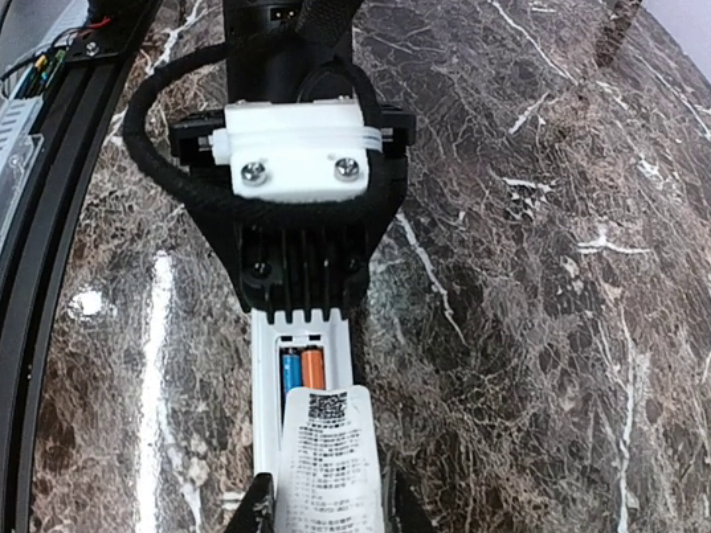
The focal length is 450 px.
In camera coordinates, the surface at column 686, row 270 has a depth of 29.4 cm.
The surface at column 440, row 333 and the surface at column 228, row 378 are 11.9 cm apart.
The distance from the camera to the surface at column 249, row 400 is 22.3 cm.
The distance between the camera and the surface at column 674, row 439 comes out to 22.8 cm.
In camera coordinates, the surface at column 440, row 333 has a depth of 25.2 cm.
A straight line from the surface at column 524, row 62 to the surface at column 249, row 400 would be 39.2 cm long.
